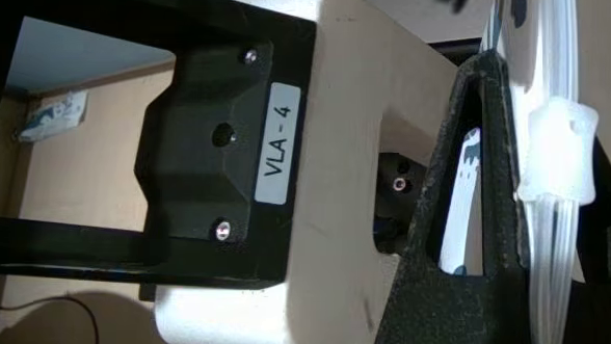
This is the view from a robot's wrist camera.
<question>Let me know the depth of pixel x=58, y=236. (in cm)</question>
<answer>19.9 centimetres.</answer>
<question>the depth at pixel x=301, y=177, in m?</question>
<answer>0.232 metres.</answer>
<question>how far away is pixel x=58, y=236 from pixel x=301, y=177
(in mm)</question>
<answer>73 millimetres.</answer>
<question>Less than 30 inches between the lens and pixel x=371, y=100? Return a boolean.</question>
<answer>True</answer>
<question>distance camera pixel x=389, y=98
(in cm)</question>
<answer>28.0 centimetres.</answer>
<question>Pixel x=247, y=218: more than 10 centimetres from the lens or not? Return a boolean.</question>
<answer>True</answer>
